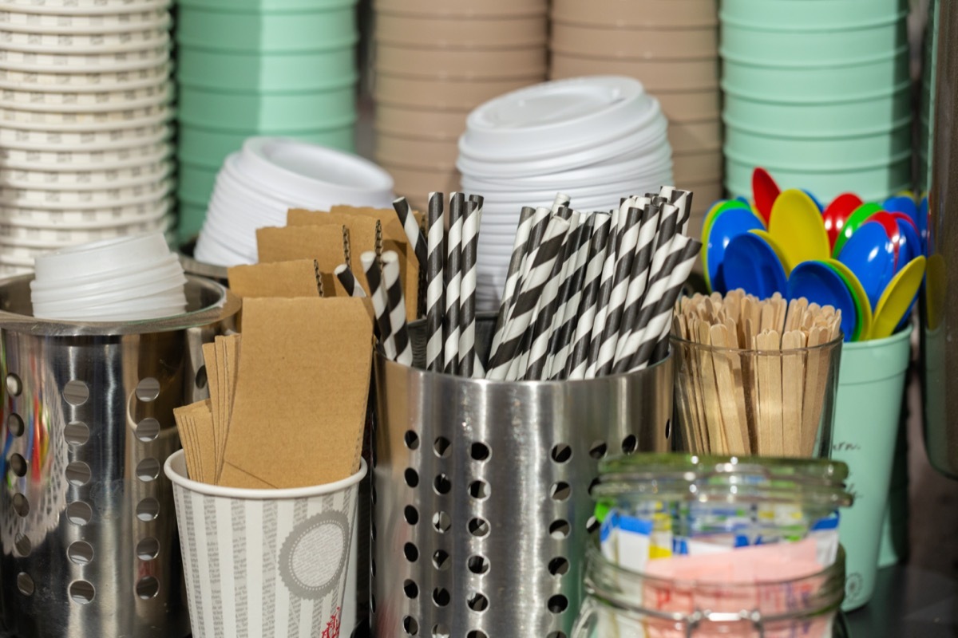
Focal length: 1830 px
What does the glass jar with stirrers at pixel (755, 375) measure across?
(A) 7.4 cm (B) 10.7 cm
(A) 7.4 cm

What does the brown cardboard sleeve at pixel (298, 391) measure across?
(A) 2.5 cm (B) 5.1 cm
(B) 5.1 cm

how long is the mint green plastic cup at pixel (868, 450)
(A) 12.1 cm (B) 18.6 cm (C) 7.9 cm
(A) 12.1 cm

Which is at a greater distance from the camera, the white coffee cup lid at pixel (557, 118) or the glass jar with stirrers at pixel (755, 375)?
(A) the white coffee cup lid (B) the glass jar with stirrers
(A) the white coffee cup lid

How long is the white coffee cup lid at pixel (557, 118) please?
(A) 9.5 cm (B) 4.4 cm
(A) 9.5 cm

